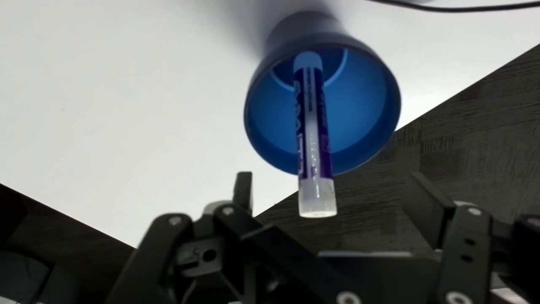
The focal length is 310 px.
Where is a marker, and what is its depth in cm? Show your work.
Location: (315, 182)
Edges: (296, 135), (327, 134)
Span in pixels = √((327 - 296)² + (135 - 134)²) = 31 px
Actual span ≈ 1.6 cm
Depth = focal length × actual span / span in pixels = 310 × 1.6 / 31 = 16.0 cm
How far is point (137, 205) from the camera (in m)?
0.319
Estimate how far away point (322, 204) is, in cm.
14.8
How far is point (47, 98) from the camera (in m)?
0.239
